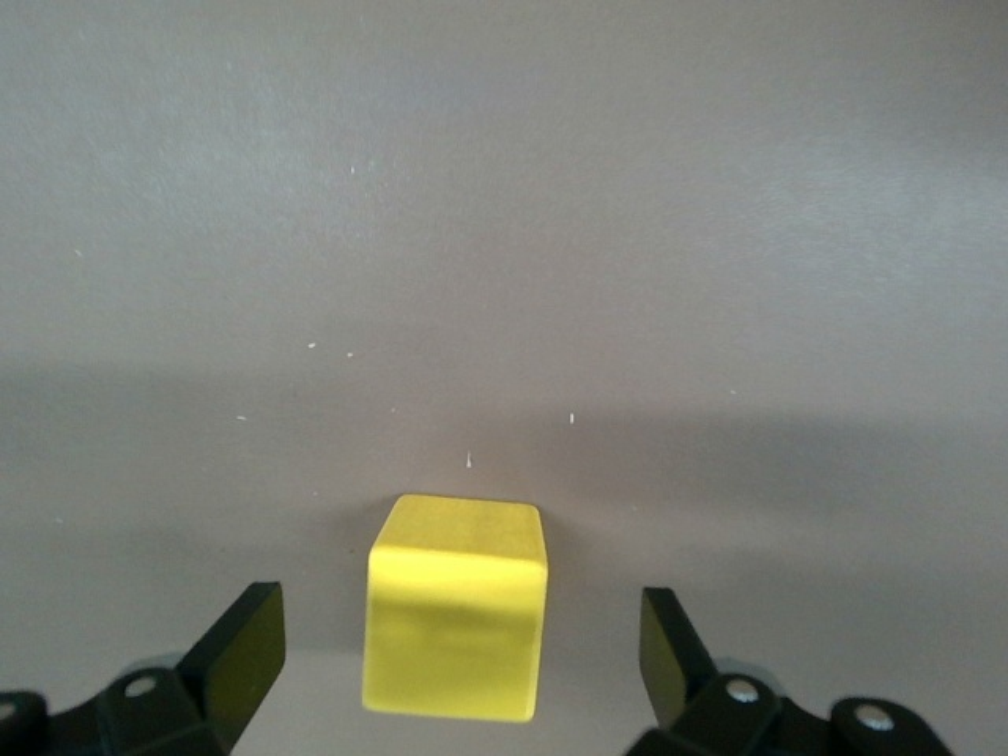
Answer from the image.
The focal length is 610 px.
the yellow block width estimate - 0.048 meters
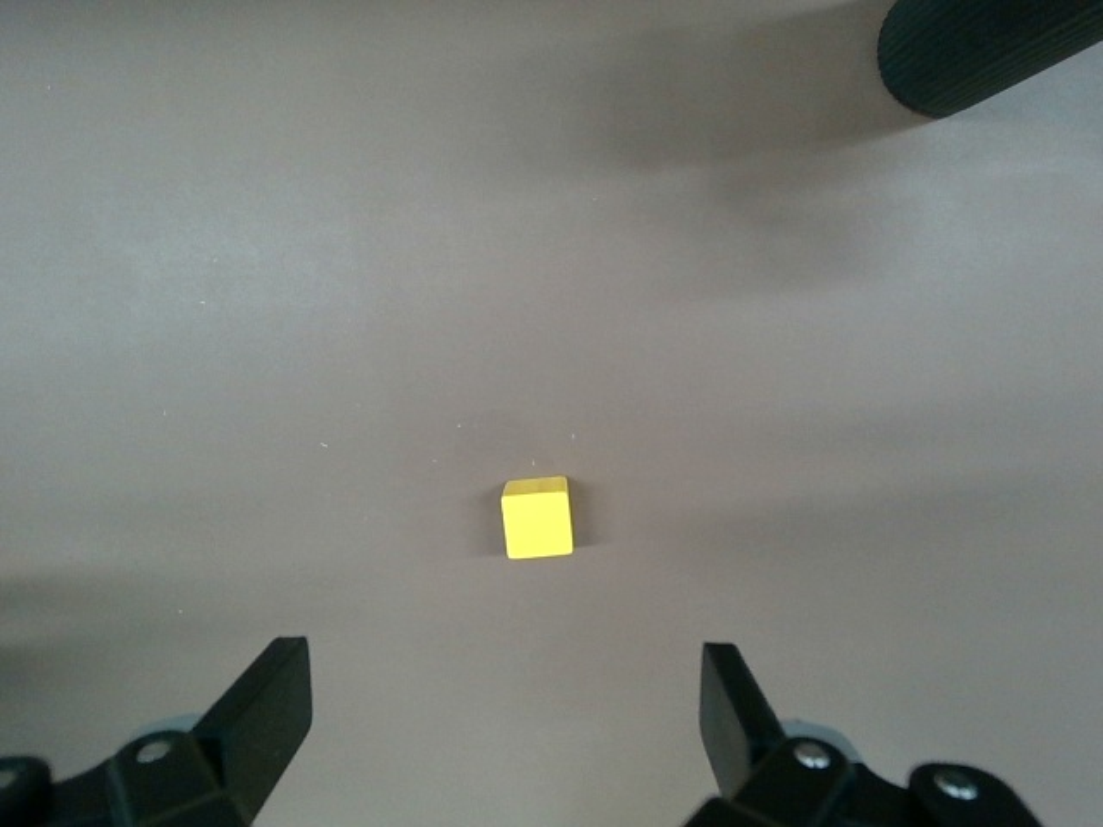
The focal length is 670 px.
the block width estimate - 0.053 meters
